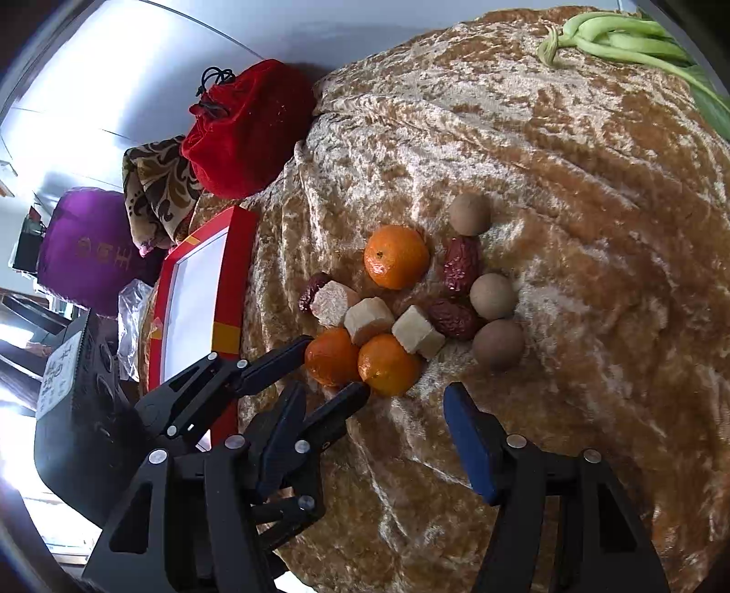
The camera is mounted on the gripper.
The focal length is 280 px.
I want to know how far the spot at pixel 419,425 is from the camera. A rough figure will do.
About 133 mm
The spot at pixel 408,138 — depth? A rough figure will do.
About 162 mm
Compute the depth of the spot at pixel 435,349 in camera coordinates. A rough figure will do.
About 136 mm
